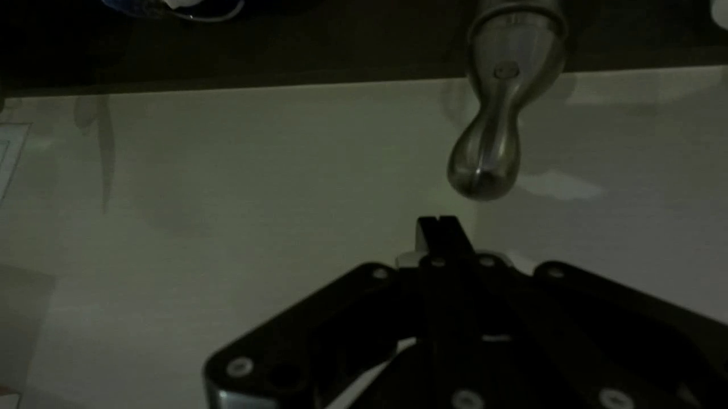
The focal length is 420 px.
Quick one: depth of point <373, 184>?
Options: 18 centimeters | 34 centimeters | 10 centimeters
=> 34 centimeters
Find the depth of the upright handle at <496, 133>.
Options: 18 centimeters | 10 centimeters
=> 18 centimeters
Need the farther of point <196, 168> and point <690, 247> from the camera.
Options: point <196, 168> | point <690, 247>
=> point <196, 168>
